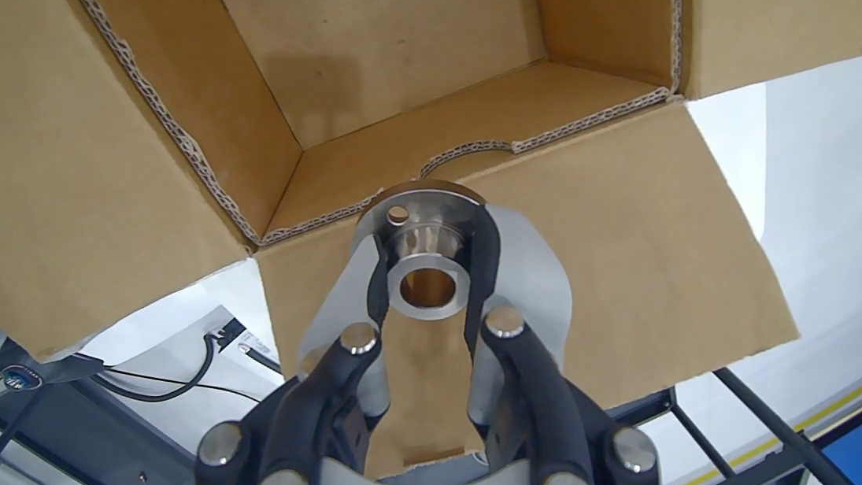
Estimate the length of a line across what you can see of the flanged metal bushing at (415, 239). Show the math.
Real size ≈ 4.6 cm
Opposite edges: (403, 313), (425, 180)
Apparent size = √((425 - 403)² + (313 - 180)²) = 135 px
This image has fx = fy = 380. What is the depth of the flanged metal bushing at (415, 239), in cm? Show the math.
Distance from the camera = focal length · real size / apparent size = 380 · 4.6 / 135 = 12.9 cm
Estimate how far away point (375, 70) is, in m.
0.292
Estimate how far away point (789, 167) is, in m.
1.160
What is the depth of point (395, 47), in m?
0.285
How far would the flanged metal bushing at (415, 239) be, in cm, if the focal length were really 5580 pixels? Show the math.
Distance from the camera = focal length · real size / apparent size = 5580 · 4.6 / 135 = 190.1 cm
